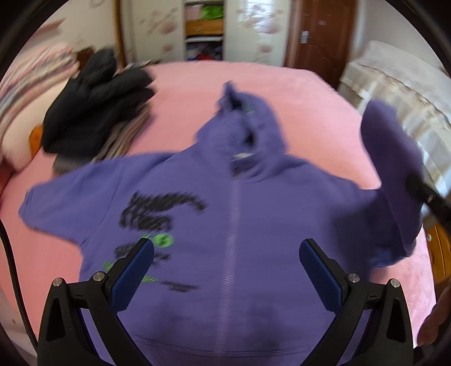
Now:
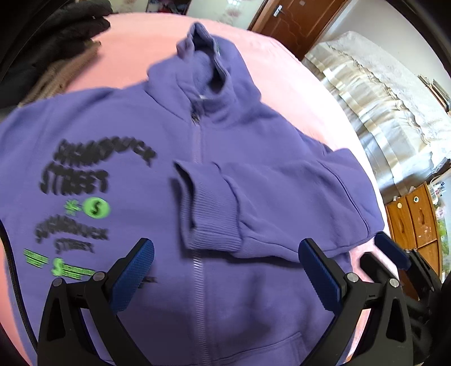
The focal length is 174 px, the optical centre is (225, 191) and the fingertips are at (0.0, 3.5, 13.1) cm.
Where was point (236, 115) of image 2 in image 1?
[268, 168]
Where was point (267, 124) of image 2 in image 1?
[296, 171]
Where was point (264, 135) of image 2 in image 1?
[293, 183]
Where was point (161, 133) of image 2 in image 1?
[209, 189]
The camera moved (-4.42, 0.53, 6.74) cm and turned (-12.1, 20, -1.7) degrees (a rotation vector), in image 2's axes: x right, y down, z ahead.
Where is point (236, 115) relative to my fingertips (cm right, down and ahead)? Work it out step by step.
Match in image 1: (268, 168)
Lens distortion: small
Without the rotation = (268, 168) rotated by (12.1, -20, 1.7) degrees = (208, 130)
Parallax in x = 208 - 236 = -28 px
Pixels from centre = 208 - 225 = -17 px
Depth = (focal length * move right - pixels from centre * move ahead) / parallax = (174 * (-4.42) - (-17) * 6.74) / (-28) = (-769.08 - (-114.58)) / (-28) = -654.5 / (-28) = 23.4 cm
Right of the camera: about 1.6 cm
Down from the camera: about -11.0 cm
Offset = (right, down, depth) - fingertips = (1.6, -11.0, 23.4) - (0.0, 3.5, 13.1) = (1.6, -14.5, 10.3) cm
Would the fingertips close on that exact spot? no
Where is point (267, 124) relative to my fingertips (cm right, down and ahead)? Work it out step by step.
Match in image 1: (296, 171)
Lens distortion: small
Without the rotation = (296, 171) rotated by (12.1, -20, 1.7) degrees = (234, 136)
Parallax in x = 234 - 267 = -33 px
Pixels from centre = 234 - 225 = 9 px
Depth = (focal length * move right - pixels from centre * move ahead) / parallax = (174 * (-4.42) - 9 * 6.74) / (-33) = (-769.08 - 60.66) / (-33) = -829.74 / (-33) = 25.1 cm
Right of the camera: about 6.7 cm
Down from the camera: about -10.5 cm
Offset = (right, down, depth) - fingertips = (6.7, -10.5, 25.1) - (0.0, 3.5, 13.1) = (6.7, -14.0, 12.0) cm
Would the fingertips close on that exact spot? no
